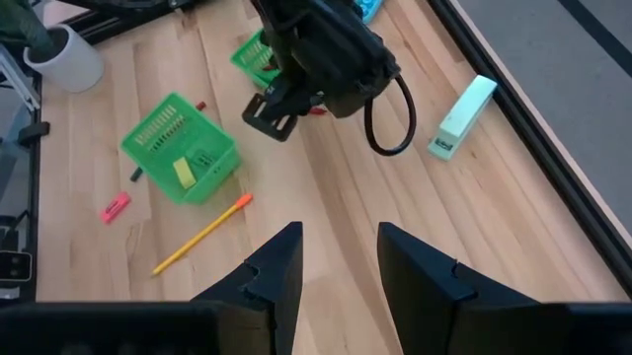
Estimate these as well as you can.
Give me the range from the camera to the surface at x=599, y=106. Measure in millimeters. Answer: 1259 mm from the camera.
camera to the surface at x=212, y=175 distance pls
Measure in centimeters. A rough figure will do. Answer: It's roughly 44 cm from the lens.
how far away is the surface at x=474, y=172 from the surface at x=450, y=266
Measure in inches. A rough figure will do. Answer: My estimate is 15 in.
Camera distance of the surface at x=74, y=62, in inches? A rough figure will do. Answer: The surface at x=74, y=62 sits about 22 in away.
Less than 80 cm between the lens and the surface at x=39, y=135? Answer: yep
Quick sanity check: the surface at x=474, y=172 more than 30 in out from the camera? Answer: nope
